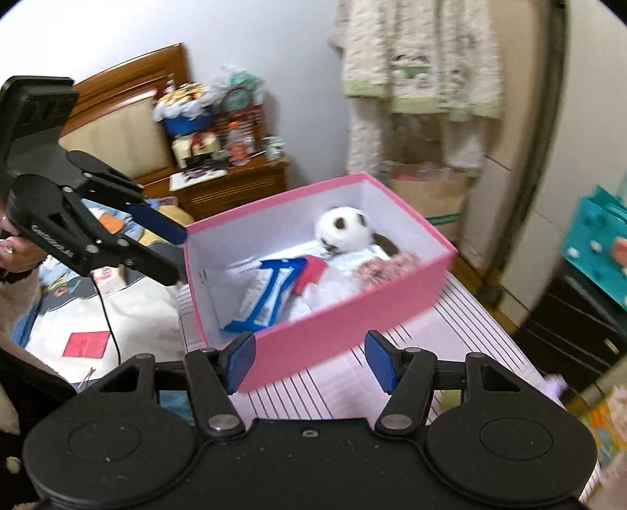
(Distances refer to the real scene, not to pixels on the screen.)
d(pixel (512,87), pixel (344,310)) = 102.4 cm
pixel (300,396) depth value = 30.6 cm
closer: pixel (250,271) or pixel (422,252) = pixel (422,252)
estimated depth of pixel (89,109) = 83.1 cm
